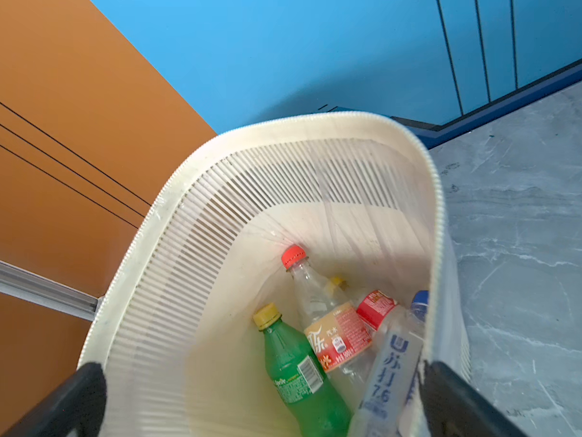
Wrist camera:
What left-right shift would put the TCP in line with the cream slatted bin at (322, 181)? Right by 5.8 centimeters.
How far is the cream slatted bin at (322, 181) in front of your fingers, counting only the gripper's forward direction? 20.2 centimeters.
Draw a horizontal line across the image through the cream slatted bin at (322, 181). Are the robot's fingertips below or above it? Below.
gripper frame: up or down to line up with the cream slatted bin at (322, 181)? Down.
